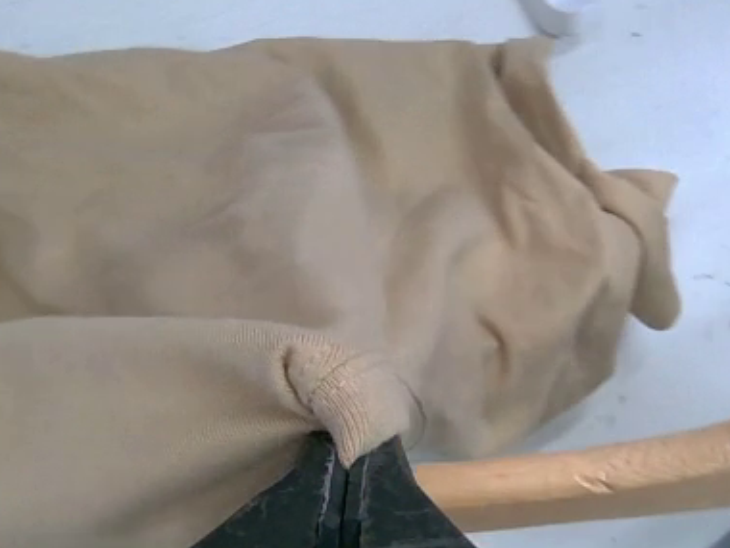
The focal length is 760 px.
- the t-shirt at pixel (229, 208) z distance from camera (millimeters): 319
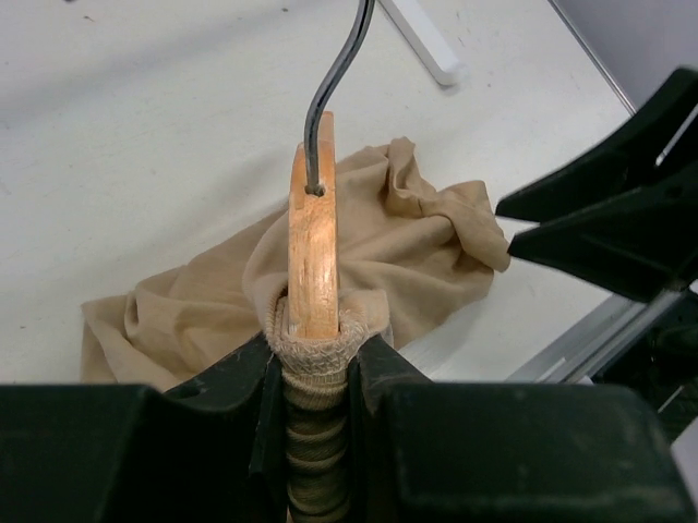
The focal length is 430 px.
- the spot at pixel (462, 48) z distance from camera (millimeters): 552
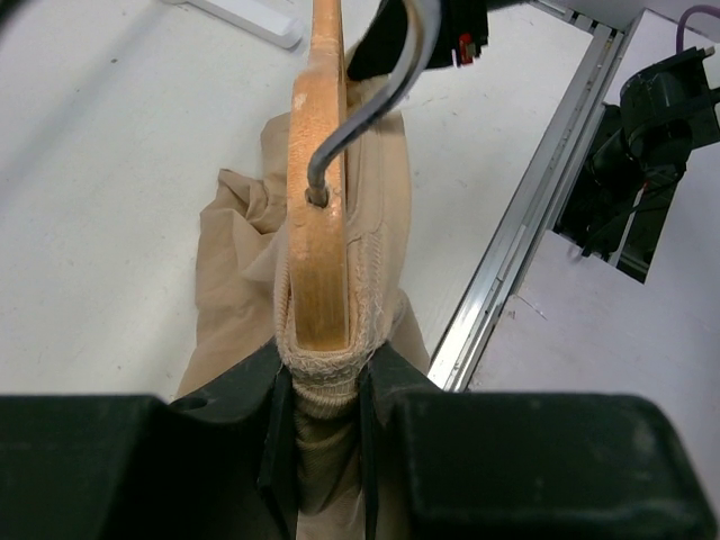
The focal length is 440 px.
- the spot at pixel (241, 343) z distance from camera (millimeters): 415
